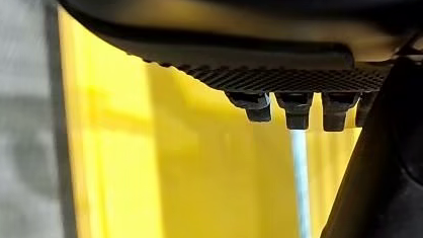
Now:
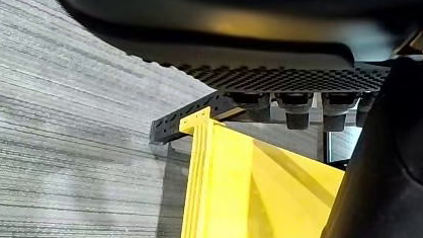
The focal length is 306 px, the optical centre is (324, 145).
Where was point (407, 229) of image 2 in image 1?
on the gripper
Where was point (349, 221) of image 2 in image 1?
on the gripper
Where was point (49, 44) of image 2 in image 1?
out of view
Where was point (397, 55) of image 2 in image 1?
on the gripper
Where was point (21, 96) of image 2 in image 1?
out of view
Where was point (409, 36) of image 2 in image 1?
on the gripper
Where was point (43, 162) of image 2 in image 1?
out of view
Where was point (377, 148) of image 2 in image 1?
on the gripper
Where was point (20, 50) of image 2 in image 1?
out of view
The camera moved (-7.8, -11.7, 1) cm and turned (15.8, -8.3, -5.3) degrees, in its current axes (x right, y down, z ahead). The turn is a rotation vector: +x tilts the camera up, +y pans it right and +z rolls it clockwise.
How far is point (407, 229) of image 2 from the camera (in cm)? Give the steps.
Same point in image 1: it moves with the camera, so can't triangulate
Depth ≈ 6.3 cm
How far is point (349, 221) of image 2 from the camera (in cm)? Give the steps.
Same point in image 1: it moves with the camera, so can't triangulate
Depth ≈ 7.0 cm
